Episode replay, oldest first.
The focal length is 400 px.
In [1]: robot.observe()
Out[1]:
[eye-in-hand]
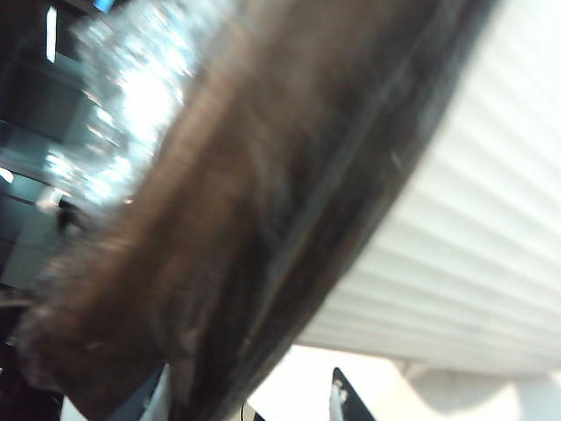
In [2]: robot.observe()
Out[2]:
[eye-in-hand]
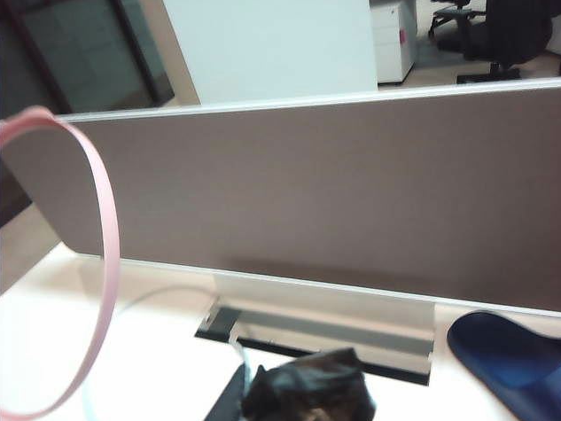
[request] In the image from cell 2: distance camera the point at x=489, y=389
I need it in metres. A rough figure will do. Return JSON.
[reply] {"value_m": 0.49}
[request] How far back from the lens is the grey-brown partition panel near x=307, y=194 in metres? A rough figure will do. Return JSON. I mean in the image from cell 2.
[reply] {"value_m": 0.56}
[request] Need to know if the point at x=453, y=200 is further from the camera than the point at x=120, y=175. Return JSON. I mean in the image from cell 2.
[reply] {"value": false}
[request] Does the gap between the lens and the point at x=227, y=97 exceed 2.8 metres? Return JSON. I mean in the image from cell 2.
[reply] {"value": false}
